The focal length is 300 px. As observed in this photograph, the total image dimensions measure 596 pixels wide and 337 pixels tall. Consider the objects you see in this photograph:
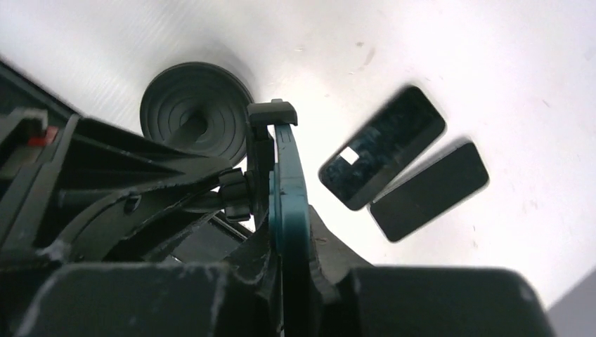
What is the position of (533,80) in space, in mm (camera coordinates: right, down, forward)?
(273, -106, 349)

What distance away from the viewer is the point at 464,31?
1.050 ft

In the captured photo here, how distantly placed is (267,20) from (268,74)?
1.94 inches

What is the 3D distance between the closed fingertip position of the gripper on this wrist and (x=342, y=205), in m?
0.22

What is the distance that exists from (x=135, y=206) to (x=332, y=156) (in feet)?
0.84

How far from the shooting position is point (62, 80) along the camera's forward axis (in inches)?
11.06

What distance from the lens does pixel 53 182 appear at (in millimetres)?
91

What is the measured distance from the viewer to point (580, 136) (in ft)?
1.25

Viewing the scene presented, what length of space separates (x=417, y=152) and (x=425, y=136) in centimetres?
1.9

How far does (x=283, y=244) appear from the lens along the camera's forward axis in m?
0.09

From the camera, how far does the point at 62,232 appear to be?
80 mm

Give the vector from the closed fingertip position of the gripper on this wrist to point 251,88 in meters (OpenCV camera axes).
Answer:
(-0.046, -0.102, 0.158)

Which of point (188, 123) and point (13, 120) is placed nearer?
point (13, 120)

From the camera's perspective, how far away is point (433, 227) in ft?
1.28

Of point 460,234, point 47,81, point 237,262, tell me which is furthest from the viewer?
point 460,234

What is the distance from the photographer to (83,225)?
3.27 inches

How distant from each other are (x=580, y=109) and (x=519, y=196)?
125 mm

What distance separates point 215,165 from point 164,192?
0.169ft

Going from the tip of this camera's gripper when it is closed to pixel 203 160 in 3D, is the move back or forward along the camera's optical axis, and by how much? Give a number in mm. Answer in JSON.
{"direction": "forward", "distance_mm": 26}

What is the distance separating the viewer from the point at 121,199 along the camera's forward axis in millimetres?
97

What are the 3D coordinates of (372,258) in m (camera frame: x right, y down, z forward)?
(0.096, 0.114, 0.393)

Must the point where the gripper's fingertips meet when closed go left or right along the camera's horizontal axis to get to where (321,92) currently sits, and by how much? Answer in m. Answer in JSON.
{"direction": "right", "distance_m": 0.025}

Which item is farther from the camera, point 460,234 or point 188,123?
point 460,234

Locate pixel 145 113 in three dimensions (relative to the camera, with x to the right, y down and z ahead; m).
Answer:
(-0.151, -0.057, 0.296)

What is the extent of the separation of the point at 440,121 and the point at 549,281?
0.33 meters

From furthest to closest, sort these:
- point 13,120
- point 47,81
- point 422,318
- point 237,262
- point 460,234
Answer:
point 460,234
point 47,81
point 13,120
point 237,262
point 422,318
